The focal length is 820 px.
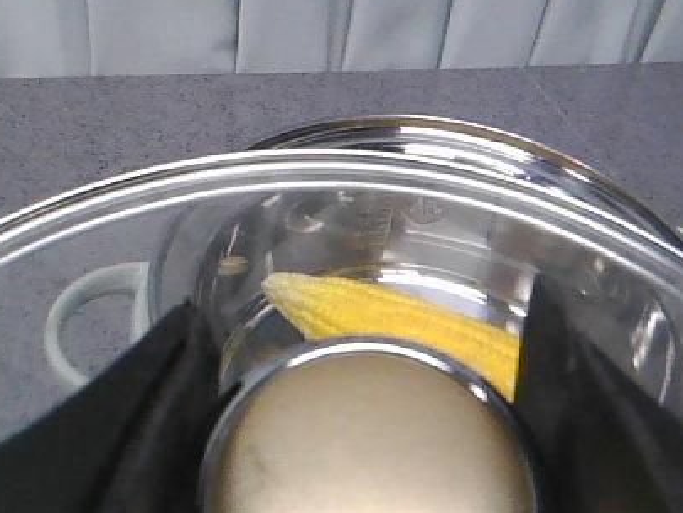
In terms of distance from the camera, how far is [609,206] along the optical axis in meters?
0.386

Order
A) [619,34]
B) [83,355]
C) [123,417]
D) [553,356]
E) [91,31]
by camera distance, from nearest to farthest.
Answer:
[123,417], [553,356], [83,355], [91,31], [619,34]

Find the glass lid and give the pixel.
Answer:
(351,179)

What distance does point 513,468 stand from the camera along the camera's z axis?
0.325ft

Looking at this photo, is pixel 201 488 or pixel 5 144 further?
pixel 5 144

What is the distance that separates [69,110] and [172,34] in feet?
0.334

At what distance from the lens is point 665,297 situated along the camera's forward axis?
0.637 feet

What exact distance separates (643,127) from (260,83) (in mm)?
337

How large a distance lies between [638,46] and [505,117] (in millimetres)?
207

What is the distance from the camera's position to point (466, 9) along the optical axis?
721mm

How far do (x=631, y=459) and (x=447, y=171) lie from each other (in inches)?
5.11

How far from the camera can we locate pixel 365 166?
0.675ft

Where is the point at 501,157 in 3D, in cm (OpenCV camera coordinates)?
(8.1, -5.0, 41.4)

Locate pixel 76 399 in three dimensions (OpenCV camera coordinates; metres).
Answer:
(-0.029, 0.015, 0.094)

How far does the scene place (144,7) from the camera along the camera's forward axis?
639mm

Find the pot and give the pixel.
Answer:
(518,164)

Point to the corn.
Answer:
[383, 311]

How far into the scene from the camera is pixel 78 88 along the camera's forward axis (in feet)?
2.148

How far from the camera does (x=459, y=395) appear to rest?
0.105m

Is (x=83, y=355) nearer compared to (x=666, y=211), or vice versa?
(x=83, y=355)
